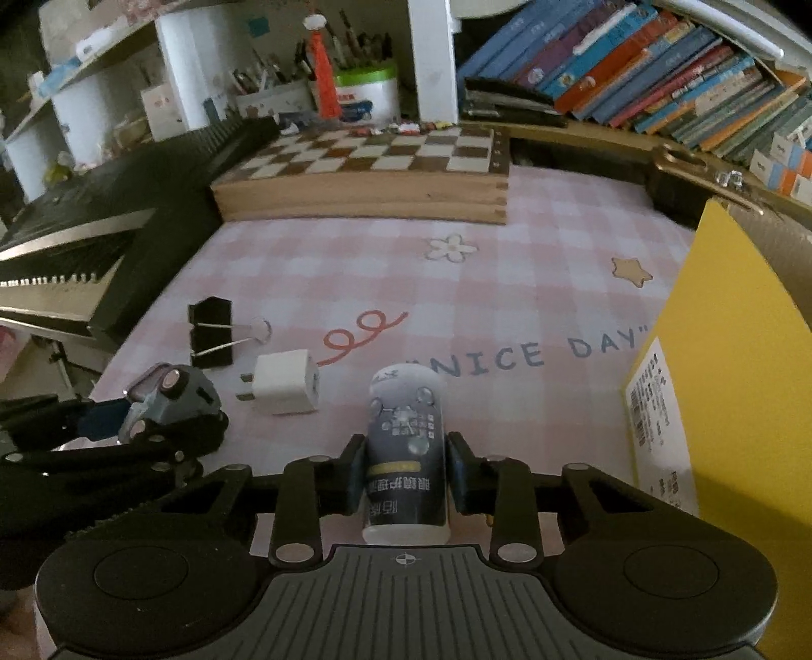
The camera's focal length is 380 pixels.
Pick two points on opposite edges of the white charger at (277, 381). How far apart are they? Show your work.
Real span ≈ 3.3 cm
Edges: (277, 352), (277, 415)
Span in the image = 415 - 352 = 63 px
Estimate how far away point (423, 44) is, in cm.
29.7
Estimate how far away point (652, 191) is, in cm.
29.5
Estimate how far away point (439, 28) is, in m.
0.28
